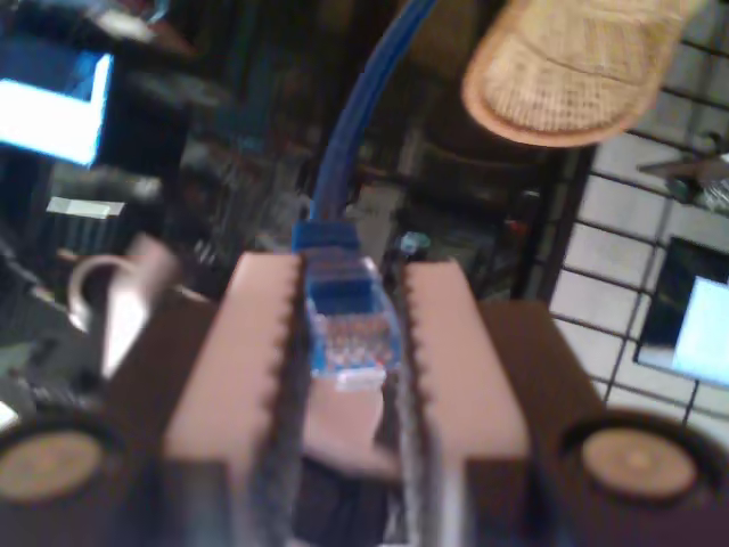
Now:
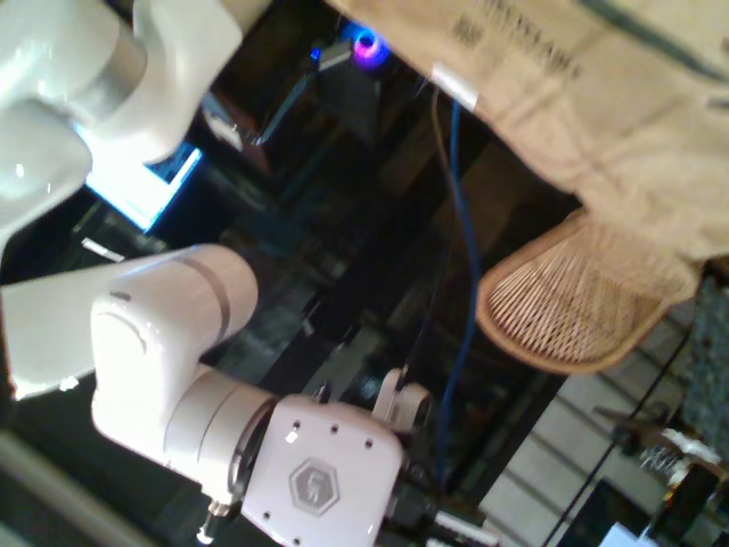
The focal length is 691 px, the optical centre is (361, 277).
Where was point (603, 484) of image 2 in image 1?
[675, 242]
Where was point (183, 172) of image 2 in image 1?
[101, 85]
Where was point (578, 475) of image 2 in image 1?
[643, 244]
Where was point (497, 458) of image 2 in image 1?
[551, 259]
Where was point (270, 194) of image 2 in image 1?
[211, 80]
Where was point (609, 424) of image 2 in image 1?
[659, 179]
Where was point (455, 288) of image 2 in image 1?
[446, 104]
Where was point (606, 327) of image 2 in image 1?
[621, 76]
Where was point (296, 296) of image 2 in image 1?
[284, 179]
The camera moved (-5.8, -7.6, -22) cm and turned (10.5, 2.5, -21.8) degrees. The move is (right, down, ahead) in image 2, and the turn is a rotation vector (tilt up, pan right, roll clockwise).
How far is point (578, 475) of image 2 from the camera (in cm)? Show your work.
Match in image 1: (643, 244)
Lens distortion: small
With the camera's turn undone = (643, 244) rotated by (-10.5, -2.5, 21.8) degrees = (583, 470)
Shift in x = 583 − 578 = 5 px, too small to triangulate
Depth ≈ 253.1 cm
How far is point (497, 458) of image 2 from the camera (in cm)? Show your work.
Match in image 1: (551, 259)
Lens distortion: small
With the camera's turn undone = (551, 259) rotated by (-10.5, -2.5, 21.8) degrees = (492, 450)
Shift in y = 450 − 458 = -8 px, too small to triangulate
Depth ≈ 264.2 cm
